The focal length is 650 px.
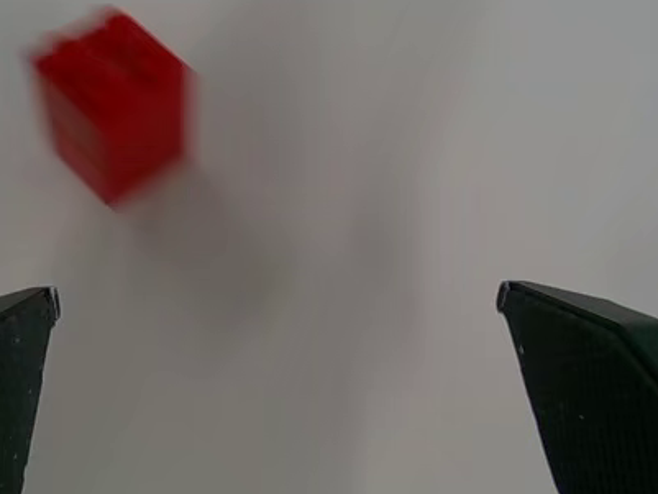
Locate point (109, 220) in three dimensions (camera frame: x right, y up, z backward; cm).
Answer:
(-6.7, 0.8, -19.2)

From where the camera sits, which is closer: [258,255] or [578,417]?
[578,417]

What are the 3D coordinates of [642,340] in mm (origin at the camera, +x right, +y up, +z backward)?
(35, -11, -77)

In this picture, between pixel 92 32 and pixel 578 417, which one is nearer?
pixel 578 417

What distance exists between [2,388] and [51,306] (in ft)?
0.073

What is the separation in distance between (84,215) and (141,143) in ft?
0.102

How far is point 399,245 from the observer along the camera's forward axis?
203mm

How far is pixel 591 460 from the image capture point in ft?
0.266

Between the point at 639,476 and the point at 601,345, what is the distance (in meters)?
0.015

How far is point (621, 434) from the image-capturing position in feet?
0.249

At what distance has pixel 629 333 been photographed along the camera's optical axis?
78 millimetres

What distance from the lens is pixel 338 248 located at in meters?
0.200

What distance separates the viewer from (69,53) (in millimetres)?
170

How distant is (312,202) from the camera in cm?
20.8

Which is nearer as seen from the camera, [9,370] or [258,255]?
[9,370]

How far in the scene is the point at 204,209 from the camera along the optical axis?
0.201 m

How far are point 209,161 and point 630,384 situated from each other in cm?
16.0

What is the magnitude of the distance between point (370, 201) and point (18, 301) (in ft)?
0.457

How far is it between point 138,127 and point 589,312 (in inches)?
5.05

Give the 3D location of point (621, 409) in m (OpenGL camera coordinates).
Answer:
(0.032, -0.018, -0.076)

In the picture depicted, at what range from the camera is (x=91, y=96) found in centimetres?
16.5
